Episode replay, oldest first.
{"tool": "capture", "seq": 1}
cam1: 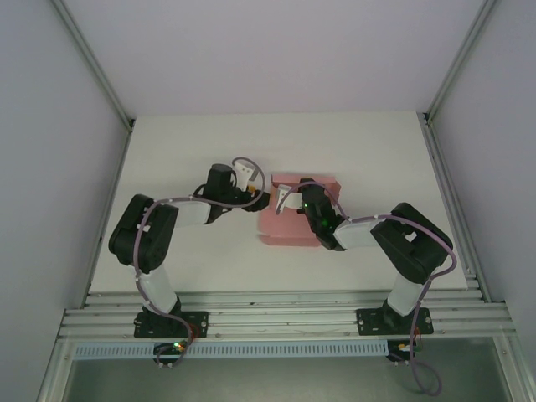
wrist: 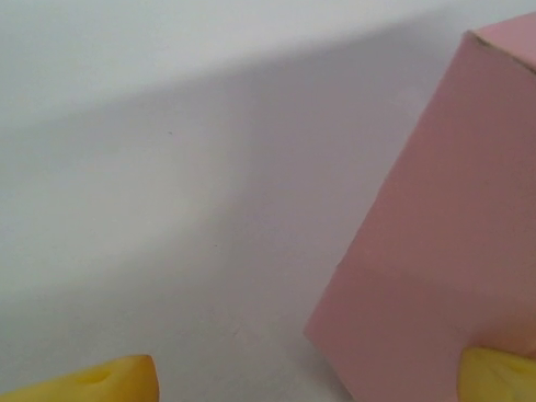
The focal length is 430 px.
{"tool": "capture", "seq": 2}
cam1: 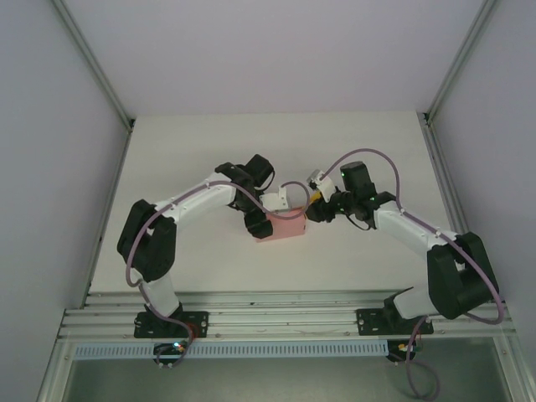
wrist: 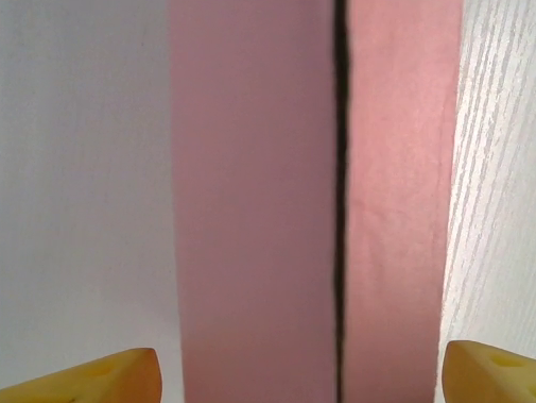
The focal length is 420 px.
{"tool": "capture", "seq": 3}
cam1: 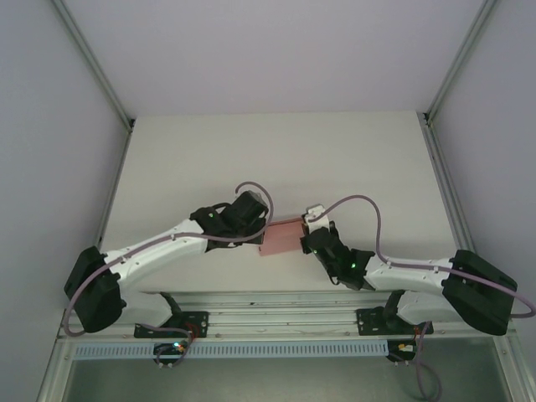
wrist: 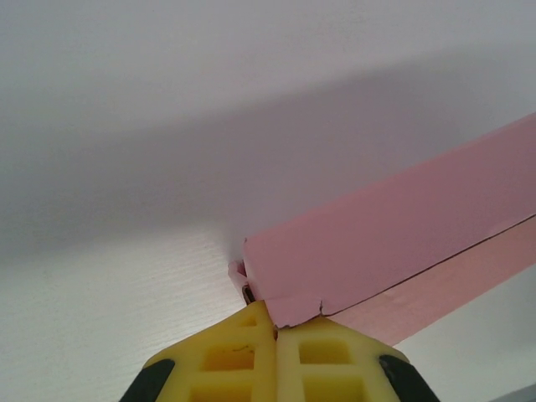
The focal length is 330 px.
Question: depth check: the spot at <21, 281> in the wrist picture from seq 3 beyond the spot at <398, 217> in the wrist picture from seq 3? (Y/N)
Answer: Y

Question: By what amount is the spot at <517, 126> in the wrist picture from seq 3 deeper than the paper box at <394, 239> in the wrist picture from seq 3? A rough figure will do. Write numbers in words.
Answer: two centimetres

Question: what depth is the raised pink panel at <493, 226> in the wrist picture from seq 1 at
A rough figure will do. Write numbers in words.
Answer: eight centimetres

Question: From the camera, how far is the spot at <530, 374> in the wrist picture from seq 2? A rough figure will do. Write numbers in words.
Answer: seven centimetres

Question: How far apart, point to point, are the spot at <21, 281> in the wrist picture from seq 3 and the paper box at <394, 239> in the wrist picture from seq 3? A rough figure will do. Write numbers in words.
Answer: nineteen centimetres

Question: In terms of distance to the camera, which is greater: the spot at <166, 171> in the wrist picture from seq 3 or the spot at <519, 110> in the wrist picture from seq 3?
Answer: the spot at <519, 110> in the wrist picture from seq 3

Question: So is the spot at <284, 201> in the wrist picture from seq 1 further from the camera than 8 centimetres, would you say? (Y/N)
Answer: Y

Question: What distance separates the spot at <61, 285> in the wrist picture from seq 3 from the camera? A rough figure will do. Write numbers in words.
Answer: eighteen centimetres

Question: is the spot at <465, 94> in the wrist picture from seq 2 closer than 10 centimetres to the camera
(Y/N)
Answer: N

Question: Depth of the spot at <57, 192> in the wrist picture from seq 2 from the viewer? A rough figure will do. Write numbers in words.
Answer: sixteen centimetres

